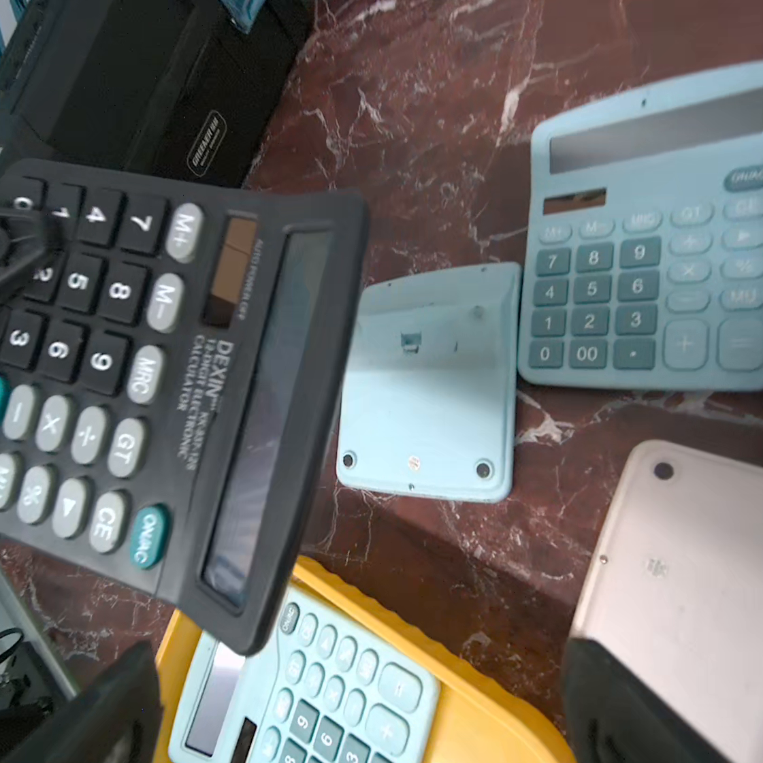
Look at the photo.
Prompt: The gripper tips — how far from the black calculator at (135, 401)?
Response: The gap is 9.4 cm.

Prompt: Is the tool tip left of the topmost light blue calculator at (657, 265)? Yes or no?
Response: Yes

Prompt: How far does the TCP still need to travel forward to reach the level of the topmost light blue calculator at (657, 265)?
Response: 18.1 cm more.

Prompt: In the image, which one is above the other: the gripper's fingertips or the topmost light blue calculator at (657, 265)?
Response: In the image, the topmost light blue calculator at (657, 265) is above the gripper's fingertips.

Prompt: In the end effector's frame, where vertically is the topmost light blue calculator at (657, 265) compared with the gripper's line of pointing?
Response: A correction of 4.1 cm up.

